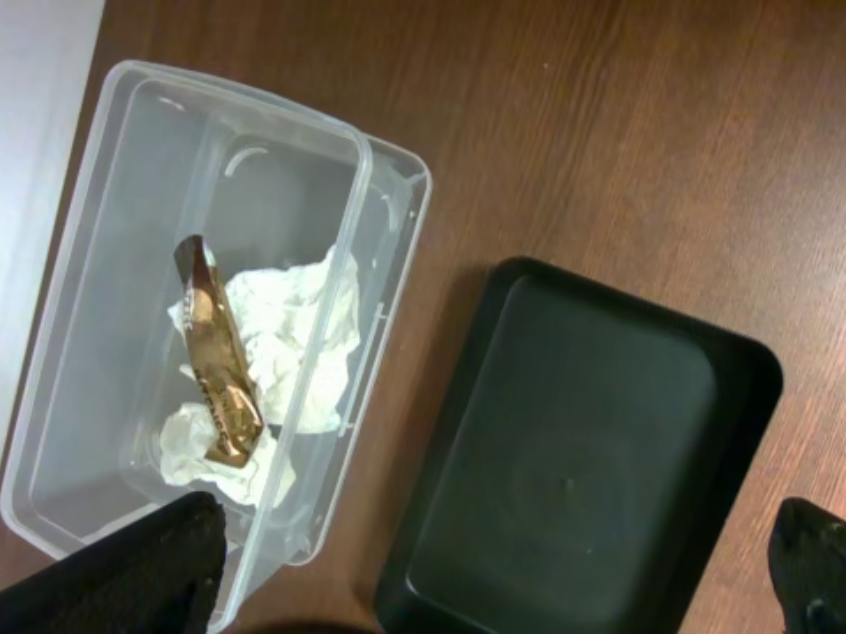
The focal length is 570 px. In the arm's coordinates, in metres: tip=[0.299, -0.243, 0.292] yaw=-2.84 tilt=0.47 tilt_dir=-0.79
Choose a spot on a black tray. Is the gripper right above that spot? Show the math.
Black tray: pixel (610, 402)
Spot straight below the gripper: (597, 363)
Error right in the image: about 0.009 m
Error up in the image: about -0.026 m
Image right, in the arm's axes = (cos(yaw), sin(yaw)) = (cos(-2.84), sin(-2.84)) = (-0.955, -0.297)
Image up, in the arm's axes = (-sin(yaw), cos(yaw)) = (0.297, -0.955)
Move = error right * image right + error up * image up = 0.009 * (-0.955, -0.297) + (-0.026) * (0.297, -0.955) = (-0.016, 0.022) m
New position = tip + move = (0.299, -0.243) + (-0.016, 0.022) = (0.283, -0.221) m
Distance to move = sqrt((-0.016)^2 + 0.022^2) = 0.027 m
Lined up (within 0.02 m)? 0.027 >= 0.02, so no
